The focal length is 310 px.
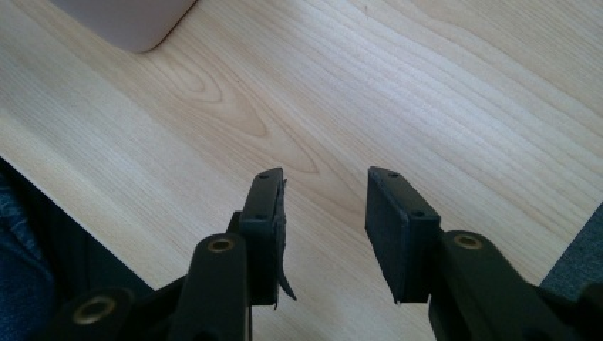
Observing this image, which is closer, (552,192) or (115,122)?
(552,192)

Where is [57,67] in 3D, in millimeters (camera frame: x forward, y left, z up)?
(209, 166, 70)

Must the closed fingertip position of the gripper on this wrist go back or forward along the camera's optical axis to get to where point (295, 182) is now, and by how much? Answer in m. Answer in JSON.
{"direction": "forward", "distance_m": 0.080}

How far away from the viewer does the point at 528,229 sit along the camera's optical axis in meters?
0.180

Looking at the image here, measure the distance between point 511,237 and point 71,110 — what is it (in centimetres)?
28.9

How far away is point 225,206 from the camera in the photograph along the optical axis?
0.193 meters

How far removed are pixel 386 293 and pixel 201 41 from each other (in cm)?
19.8

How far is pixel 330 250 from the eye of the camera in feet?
0.614

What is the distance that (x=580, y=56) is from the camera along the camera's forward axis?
18.8 centimetres

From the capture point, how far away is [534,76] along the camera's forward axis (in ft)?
0.621

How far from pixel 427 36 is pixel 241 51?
120 millimetres

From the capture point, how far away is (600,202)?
0.588ft

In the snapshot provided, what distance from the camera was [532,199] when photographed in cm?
18.2

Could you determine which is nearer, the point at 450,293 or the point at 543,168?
the point at 450,293

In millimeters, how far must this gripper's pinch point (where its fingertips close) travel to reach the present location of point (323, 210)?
80

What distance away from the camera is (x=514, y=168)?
0.185 metres

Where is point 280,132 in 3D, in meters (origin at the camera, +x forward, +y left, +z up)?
(0.196, 0.013, 0.024)

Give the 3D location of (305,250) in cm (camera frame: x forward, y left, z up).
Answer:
(18.8, -0.3, -4.9)

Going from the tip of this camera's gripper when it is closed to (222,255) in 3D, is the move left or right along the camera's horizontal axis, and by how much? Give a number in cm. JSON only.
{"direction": "left", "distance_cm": 2.6}

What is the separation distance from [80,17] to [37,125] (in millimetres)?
94

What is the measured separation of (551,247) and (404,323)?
0.096 meters

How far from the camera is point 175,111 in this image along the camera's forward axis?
0.201 metres

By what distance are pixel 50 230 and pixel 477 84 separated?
0.297 meters

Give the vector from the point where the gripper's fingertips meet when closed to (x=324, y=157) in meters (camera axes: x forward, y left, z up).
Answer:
(0.080, -0.006, 0.015)

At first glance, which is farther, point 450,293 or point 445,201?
point 445,201
